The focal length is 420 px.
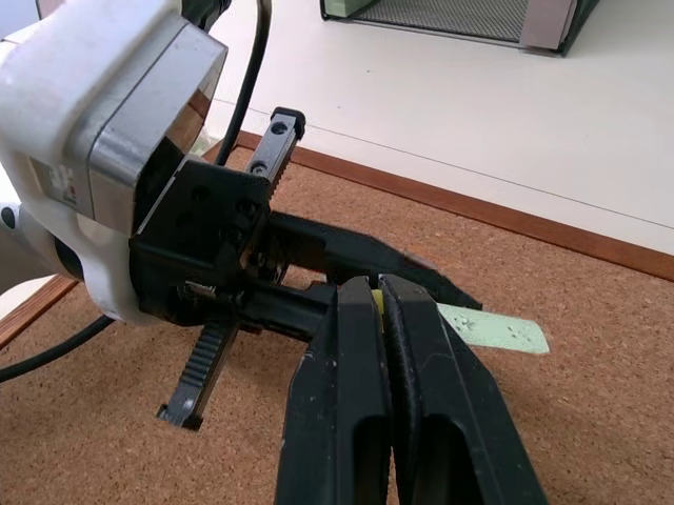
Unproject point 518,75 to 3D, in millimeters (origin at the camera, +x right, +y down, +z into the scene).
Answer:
(180, -171, 395)

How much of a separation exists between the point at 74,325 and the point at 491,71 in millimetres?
415

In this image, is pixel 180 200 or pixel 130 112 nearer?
pixel 130 112

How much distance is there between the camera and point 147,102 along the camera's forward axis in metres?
0.080

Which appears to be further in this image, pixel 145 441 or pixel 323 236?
pixel 145 441

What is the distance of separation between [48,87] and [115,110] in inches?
0.43

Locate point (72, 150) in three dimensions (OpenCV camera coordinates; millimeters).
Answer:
(-49, -19, 77)

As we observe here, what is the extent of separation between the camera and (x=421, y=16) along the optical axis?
0.501 metres

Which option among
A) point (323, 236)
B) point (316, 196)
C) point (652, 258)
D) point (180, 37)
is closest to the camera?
point (180, 37)

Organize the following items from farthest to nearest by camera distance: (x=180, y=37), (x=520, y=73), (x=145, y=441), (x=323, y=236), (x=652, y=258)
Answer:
(x=520, y=73), (x=652, y=258), (x=145, y=441), (x=323, y=236), (x=180, y=37)

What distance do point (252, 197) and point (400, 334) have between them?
0.256ft

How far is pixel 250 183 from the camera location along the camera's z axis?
5.30 inches

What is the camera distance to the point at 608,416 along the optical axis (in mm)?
179

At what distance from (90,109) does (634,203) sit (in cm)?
31.9

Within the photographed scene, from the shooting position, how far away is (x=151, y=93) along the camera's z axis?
8.1 centimetres

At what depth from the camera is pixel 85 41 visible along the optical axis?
77 millimetres

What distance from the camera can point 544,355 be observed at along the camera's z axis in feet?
0.657

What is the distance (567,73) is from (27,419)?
1.605 ft

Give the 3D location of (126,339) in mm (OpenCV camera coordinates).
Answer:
(-116, 49, 234)

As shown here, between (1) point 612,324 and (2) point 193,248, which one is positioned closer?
(2) point 193,248

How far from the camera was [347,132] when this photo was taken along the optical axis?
369 millimetres

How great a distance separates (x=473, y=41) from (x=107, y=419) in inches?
18.89

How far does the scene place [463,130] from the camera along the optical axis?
35.1 centimetres
